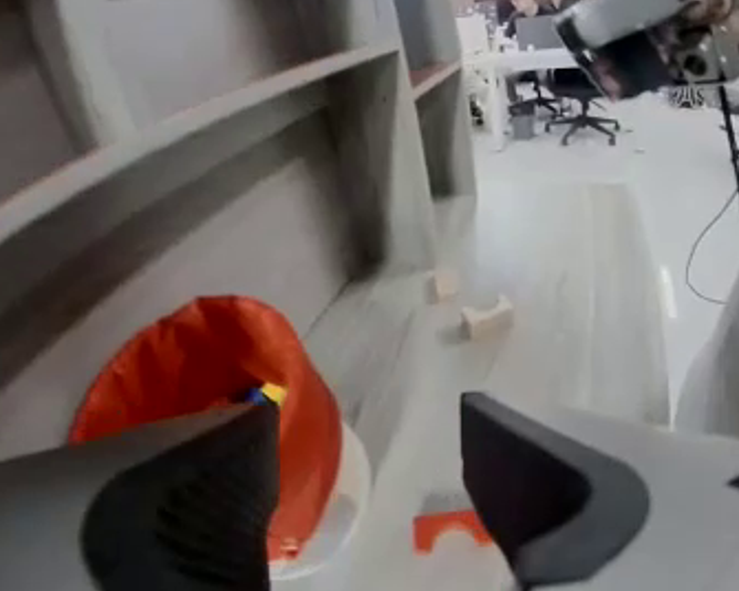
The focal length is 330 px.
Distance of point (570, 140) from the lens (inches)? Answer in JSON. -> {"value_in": 90.8}
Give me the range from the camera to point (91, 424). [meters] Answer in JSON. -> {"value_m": 0.198}
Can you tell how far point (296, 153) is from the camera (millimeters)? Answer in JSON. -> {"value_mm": 391}
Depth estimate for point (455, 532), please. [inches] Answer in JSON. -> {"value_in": 9.6}
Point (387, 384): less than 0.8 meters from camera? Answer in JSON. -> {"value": true}
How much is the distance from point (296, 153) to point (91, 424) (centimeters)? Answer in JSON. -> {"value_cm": 36.0}
